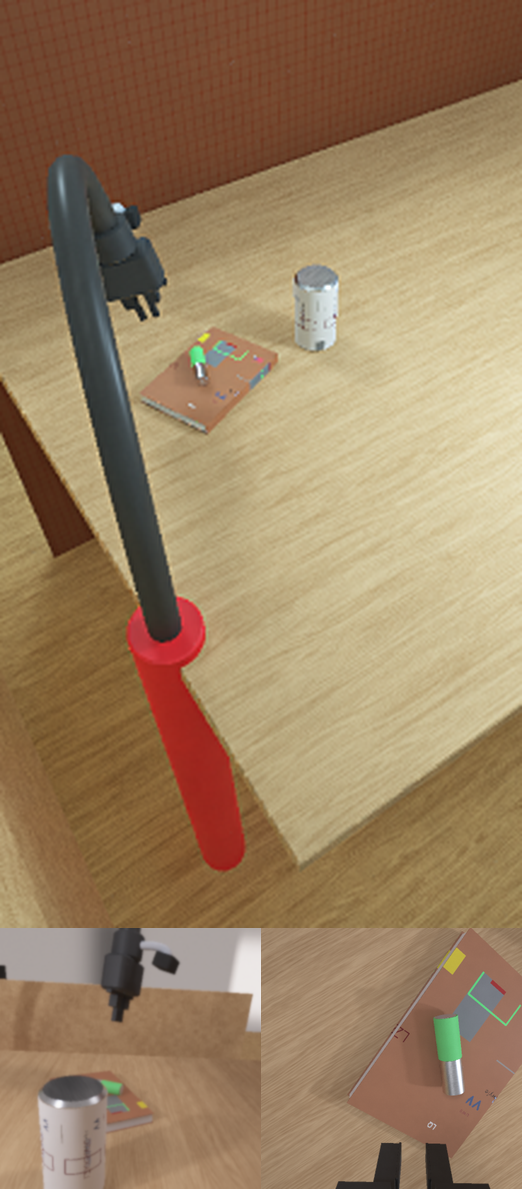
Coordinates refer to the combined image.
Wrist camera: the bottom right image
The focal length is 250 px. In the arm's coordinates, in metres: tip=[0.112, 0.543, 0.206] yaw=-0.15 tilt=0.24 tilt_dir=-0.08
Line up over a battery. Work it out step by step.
Battery: pixel (449, 1054)
Going straight down, the gripper lands at: (383, 1067)
Error right in the picture ≈ 0.053 m
Error up in the picture ≈ 0.015 m
Picture right, in the arm's axes = (cos(yaw), sin(yaw)) = (cos(-0.15), sin(-0.15)) = (0.989, -0.149)
Picture up, in the arm's axes = (-sin(yaw), cos(yaw)) = (0.149, 0.989)
Move = error right × picture right + error up × picture up = 0.053 × (0.989, -0.149) + 0.015 × (0.149, 0.989) = (0.055, 0.007) m
New position = tip + move = (0.112, 0.543) + (0.055, 0.007) = (0.167, 0.550) m
Length of the move = √(0.055² + 0.007²) = 0.055 m
Lined up before moving (within 0.02 m)? 0.055 ≥ 0.02, so no
